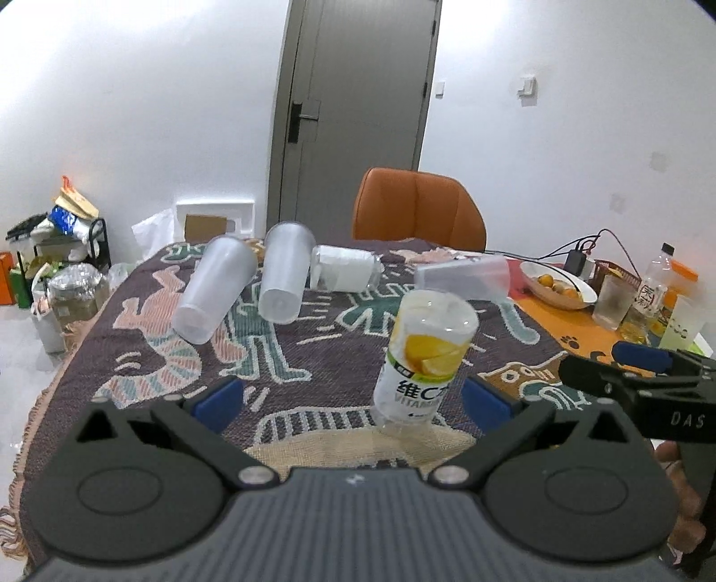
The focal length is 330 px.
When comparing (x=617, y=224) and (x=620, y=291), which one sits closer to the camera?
(x=620, y=291)

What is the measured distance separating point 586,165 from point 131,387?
1.240 m

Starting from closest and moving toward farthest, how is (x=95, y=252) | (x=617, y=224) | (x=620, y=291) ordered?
(x=620, y=291) < (x=617, y=224) < (x=95, y=252)

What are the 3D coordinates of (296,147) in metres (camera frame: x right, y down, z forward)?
(-0.310, -0.821, 1.660)

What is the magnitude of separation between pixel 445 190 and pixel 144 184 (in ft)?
5.071

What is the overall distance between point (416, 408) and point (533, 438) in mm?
193

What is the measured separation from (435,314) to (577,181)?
39.98 inches

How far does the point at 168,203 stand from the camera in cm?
158.7

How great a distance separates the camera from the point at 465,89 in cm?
136.8

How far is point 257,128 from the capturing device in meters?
1.551

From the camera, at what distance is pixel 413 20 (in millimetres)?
1432

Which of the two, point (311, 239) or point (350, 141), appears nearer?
point (311, 239)

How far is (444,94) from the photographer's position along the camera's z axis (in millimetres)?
1544

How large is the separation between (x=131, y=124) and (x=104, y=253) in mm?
737

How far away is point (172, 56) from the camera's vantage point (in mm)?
1197

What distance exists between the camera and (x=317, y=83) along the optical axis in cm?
151.1

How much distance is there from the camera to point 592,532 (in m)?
0.034

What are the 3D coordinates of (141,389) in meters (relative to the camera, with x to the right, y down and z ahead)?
(-0.214, 0.091, 0.276)

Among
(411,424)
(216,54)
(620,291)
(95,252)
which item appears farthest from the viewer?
(95,252)

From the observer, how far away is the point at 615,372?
12.8cm

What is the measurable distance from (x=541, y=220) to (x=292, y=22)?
5.152 feet

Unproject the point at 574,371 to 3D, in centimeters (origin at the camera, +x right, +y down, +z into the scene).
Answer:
(12.3, 4.1, 15.4)

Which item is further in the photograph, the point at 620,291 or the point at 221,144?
the point at 221,144
